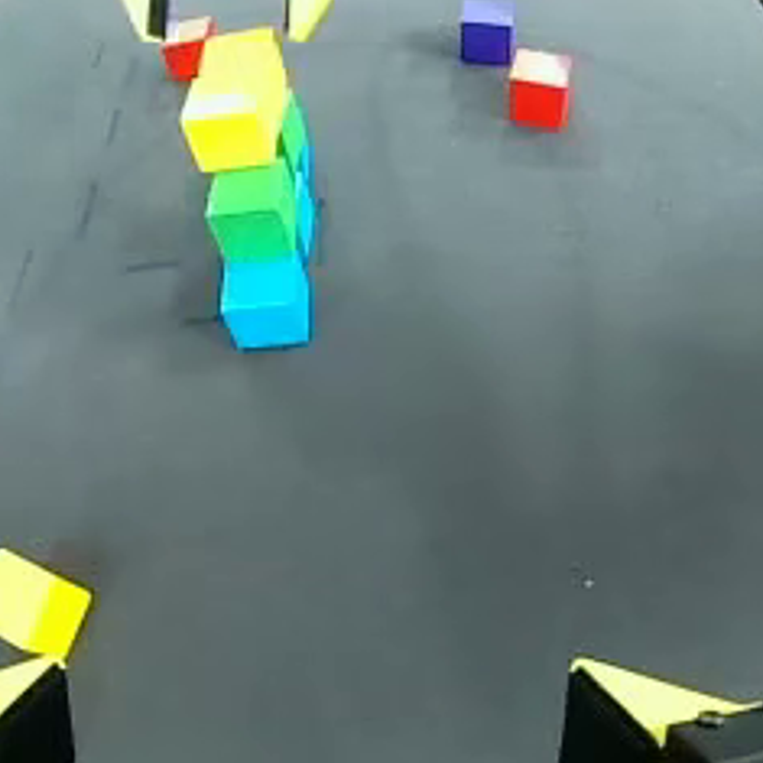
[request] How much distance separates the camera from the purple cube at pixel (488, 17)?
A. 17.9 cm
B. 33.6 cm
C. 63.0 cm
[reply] B.
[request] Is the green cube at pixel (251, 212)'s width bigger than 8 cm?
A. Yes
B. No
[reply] B.
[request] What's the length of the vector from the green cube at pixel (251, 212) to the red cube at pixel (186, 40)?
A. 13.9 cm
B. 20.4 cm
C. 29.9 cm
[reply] B.
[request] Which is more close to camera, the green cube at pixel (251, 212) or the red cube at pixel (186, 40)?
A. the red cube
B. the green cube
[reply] B.
